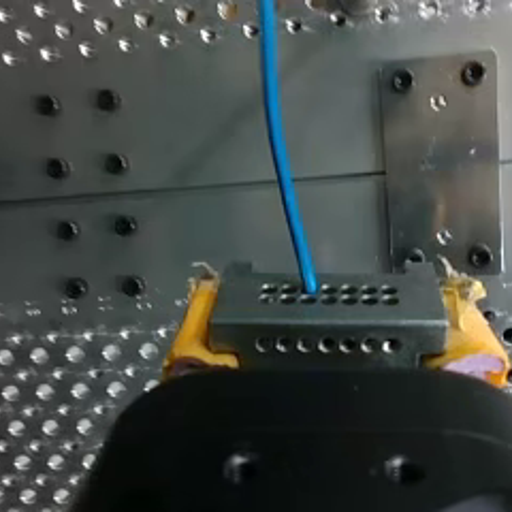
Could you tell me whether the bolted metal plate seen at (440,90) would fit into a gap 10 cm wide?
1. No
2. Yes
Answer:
2. Yes
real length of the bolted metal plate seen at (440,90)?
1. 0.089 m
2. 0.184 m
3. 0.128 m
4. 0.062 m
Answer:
1. 0.089 m
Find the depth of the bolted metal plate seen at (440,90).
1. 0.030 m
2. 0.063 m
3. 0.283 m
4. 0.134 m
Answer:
3. 0.283 m
